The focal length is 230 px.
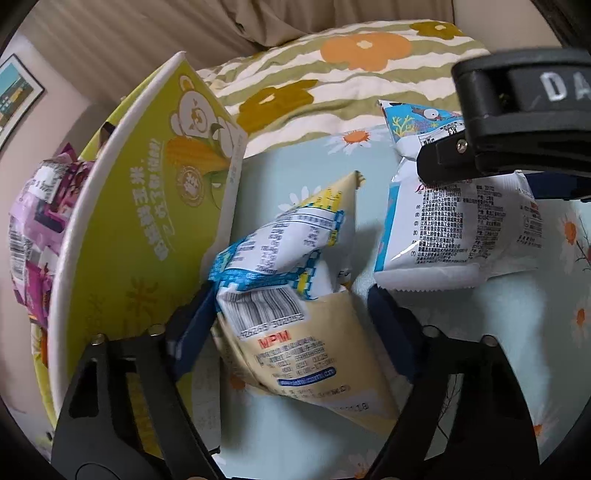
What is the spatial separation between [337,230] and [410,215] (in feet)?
0.118

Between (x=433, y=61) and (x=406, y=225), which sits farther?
(x=433, y=61)

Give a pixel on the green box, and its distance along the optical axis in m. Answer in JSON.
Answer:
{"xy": [140, 236], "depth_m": 0.096}

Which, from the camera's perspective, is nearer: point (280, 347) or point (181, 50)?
point (280, 347)

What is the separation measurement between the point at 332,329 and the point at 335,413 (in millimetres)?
77

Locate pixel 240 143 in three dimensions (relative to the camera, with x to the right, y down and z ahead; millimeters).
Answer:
(-54, -82, 213)

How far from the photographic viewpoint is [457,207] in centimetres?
8.1

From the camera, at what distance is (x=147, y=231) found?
0.333ft

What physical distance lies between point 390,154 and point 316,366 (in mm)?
168

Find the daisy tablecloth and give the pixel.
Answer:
(517,314)

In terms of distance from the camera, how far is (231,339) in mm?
102

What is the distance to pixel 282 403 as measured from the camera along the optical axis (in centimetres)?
12.4

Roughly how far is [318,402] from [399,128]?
15.9 cm

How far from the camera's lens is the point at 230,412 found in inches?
5.11

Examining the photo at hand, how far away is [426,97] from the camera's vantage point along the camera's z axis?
410 millimetres

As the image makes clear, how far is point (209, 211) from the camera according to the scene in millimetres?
156

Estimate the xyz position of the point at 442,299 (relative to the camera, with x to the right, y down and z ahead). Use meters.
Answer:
(0.094, 0.047, 0.117)

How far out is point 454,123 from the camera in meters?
0.097

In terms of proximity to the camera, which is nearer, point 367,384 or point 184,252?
point 367,384
